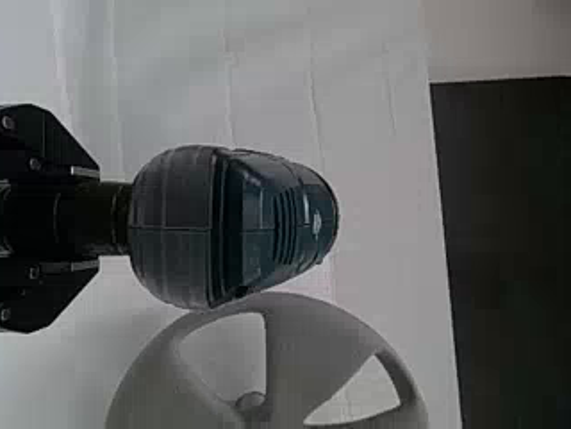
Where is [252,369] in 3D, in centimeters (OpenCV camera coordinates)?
(-3.7, 17.1, 42.2)

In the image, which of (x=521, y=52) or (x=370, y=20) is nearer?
(x=370, y=20)

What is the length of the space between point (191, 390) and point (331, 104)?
0.923 m

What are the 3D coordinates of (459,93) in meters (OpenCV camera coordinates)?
(0.527, -0.368, 1.222)

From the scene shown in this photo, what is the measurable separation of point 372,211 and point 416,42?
1.717 ft

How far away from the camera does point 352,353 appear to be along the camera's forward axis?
330 mm

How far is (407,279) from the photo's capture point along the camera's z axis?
1.139m

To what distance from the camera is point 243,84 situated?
102.3cm

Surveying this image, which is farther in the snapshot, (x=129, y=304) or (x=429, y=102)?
(x=429, y=102)

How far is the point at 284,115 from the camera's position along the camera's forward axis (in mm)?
1054

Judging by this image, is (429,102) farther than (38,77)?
Yes

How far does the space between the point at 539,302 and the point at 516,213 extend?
30.9 centimetres

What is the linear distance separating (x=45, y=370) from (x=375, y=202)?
3.018ft

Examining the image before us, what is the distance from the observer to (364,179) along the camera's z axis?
1112 mm

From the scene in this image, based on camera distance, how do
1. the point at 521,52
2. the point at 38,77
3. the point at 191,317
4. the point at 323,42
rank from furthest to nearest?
1. the point at 521,52
2. the point at 323,42
3. the point at 38,77
4. the point at 191,317

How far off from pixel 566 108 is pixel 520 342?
773mm

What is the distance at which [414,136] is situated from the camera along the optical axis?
3.807ft

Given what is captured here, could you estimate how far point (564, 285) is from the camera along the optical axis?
1.349 metres

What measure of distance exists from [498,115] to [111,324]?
4.219 ft

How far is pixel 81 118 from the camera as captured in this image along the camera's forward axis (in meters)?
0.904

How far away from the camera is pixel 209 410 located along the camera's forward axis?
0.316 metres

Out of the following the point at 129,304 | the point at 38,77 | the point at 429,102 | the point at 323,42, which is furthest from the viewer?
the point at 429,102

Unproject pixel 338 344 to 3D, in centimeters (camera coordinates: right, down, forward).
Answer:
(4.4, 10.9, 32.8)
